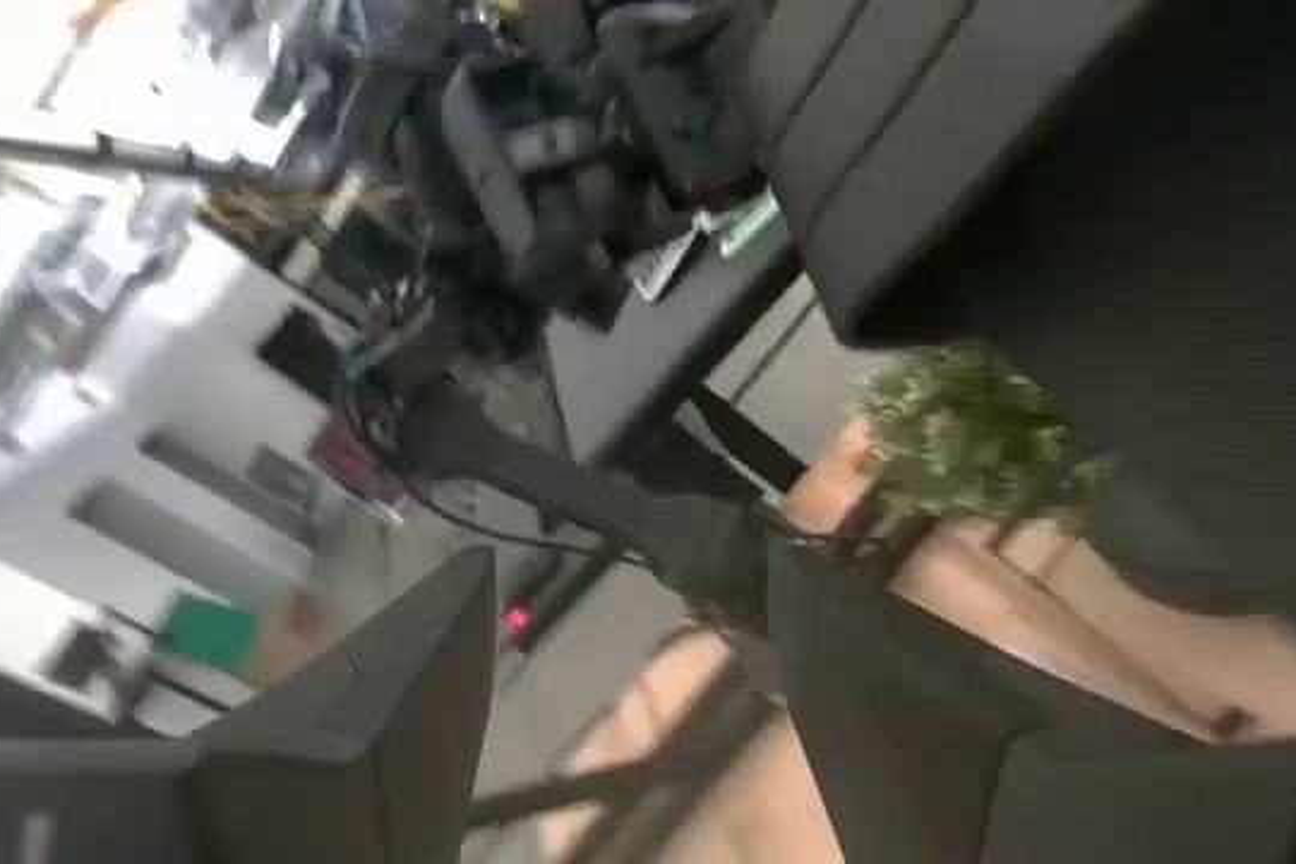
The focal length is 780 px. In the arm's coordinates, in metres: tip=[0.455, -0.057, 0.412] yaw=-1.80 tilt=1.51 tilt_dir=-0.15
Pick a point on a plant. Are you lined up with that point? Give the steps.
Plant: at (973, 442)
Where the gripper would land if lowered vertically: below the picture
Gap right in the picture ~ 0.030 m
Gap up in the picture ~ 0.280 m
Picture right, in the arm's axes = (cos(yaw), sin(yaw)) = (cos(-1.80), sin(-1.80)) = (-0.227, -0.974)
Picture up, in the arm's axes = (-sin(yaw), cos(yaw)) = (0.974, -0.227)
Move = gap right * picture right + gap up * picture up = 0.030 * (-0.227, -0.974) + 0.280 * (0.974, -0.227) = (0.266, -0.093) m
Target = tip + move = (0.455, -0.057) + (0.266, -0.093) = (0.721, -0.150) m
Length of the move = sqrt(0.266**2 + (-0.093)**2) = 0.282 m
Lined up (within 0.02 m)? 0.282 >= 0.02, so no
